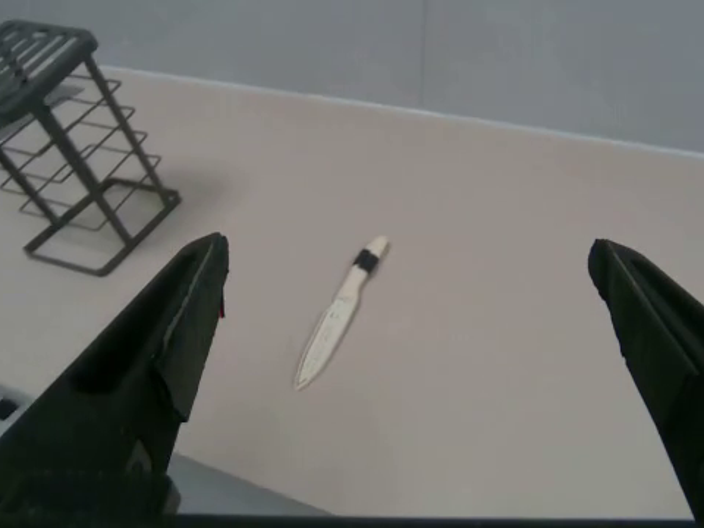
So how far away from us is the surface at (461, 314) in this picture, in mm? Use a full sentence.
The z-distance from the camera to the surface at (461, 314) is 476 mm.
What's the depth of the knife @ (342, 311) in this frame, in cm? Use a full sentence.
Seen from the camera, the knife @ (342, 311) lies at a depth of 48.8 cm.
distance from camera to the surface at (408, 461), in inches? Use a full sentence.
The z-distance from the camera to the surface at (408, 461) is 15.1 in.
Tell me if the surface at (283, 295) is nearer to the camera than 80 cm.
Yes.
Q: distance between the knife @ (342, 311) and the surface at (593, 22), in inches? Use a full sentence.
The real-world distance between the knife @ (342, 311) and the surface at (593, 22) is approximately 18.0 in.
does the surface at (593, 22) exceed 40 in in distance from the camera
No.
